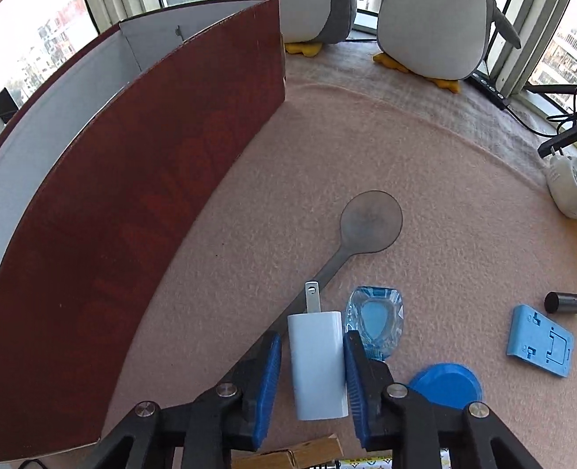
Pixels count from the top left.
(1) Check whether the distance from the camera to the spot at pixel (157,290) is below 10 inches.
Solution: yep
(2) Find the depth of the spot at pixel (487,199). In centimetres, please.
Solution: about 17.2 centimetres
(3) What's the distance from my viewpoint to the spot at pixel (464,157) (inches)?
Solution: about 7.5 inches
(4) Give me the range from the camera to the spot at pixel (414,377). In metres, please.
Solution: about 0.123 metres
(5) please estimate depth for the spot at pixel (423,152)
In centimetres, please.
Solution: about 19.3 centimetres
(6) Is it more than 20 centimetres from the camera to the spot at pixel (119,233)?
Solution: nope
